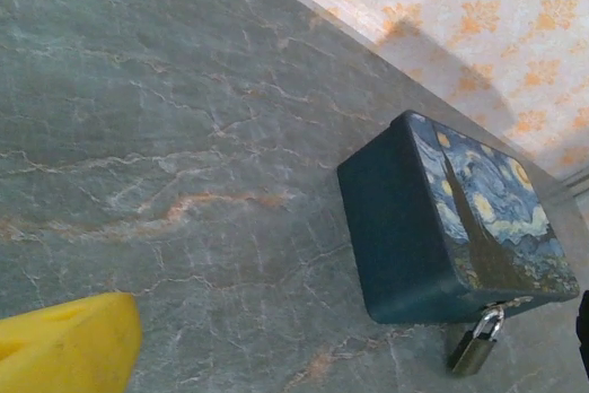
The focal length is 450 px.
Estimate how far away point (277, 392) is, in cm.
21.7
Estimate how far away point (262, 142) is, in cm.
30.3
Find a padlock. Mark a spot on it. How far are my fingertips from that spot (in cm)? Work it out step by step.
Where the fingertips would meet: at (356, 313), depth ≈ 9.4 cm
Padlock: at (465, 361), depth ≈ 30.4 cm
Ahead = object depth - fingertip depth = 30.4 - 9.4 = 21.0 cm
Right of the fingertips ≈ 7.8 cm
Down from the fingertips ≈ 11.2 cm
Distance = sqrt(ahead^2 + right^2 + down^2) = sqrt(21.0^2 + 7.8^2 + 11.2^2) = 25.0 cm
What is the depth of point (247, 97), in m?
0.32
